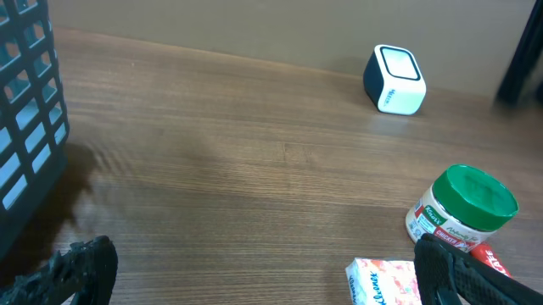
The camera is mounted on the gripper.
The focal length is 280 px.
d(pixel 72,52, pixel 418,58) (inches): 27.2
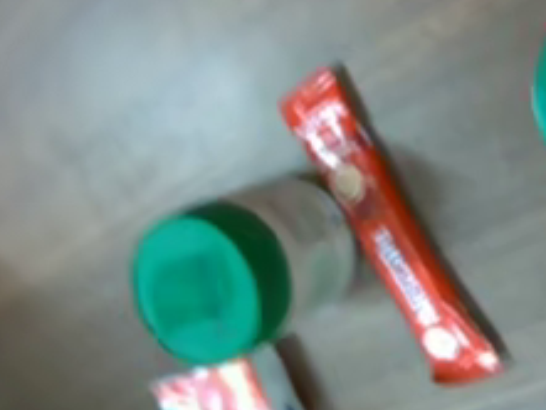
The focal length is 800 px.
d(pixel 107,85, pixel 124,139) (inches): 1.2
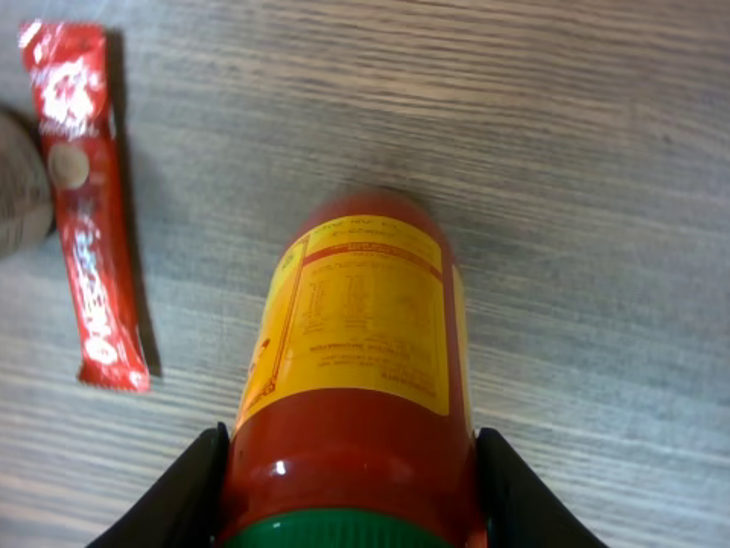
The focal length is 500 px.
d(pixel 221,282, pixel 694,55) (inches): 7.6
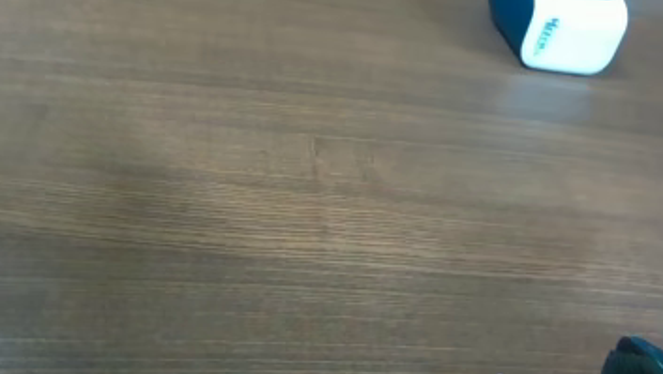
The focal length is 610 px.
d(pixel 594,245, pixel 564,309) (inches): 2.5
